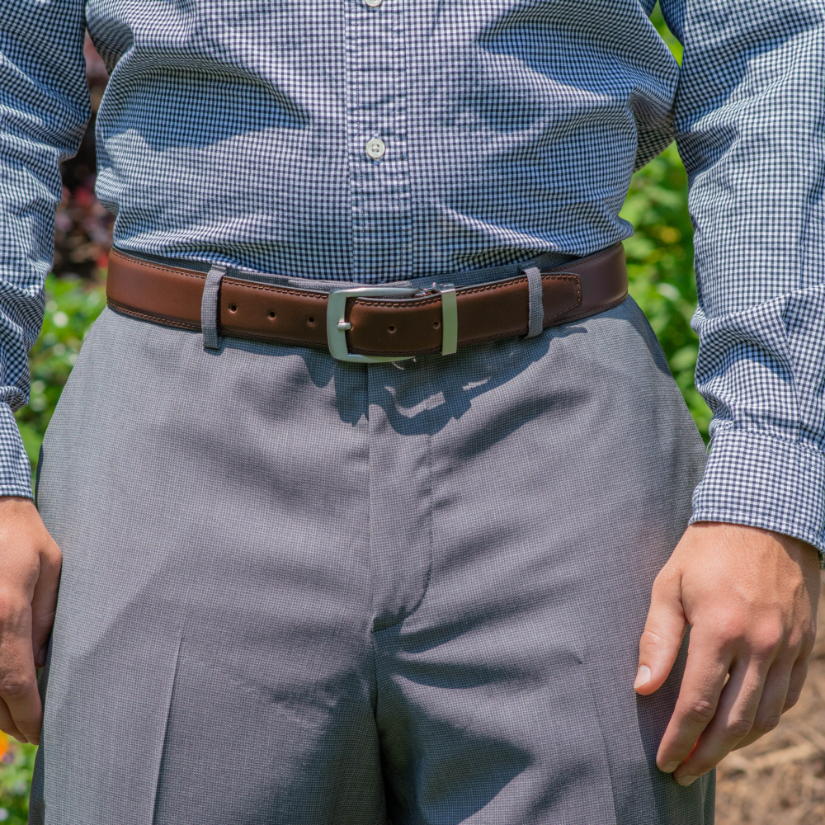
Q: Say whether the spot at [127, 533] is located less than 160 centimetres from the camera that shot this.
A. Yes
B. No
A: A
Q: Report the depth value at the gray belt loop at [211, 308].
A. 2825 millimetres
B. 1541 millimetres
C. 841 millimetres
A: C
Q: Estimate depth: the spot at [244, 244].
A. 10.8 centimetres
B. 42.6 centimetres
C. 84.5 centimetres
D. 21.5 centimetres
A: C
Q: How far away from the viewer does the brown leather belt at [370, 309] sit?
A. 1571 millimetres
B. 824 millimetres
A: B
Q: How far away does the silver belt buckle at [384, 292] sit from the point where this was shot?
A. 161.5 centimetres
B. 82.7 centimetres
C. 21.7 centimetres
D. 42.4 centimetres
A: B
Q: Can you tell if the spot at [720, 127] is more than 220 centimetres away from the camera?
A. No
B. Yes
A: A
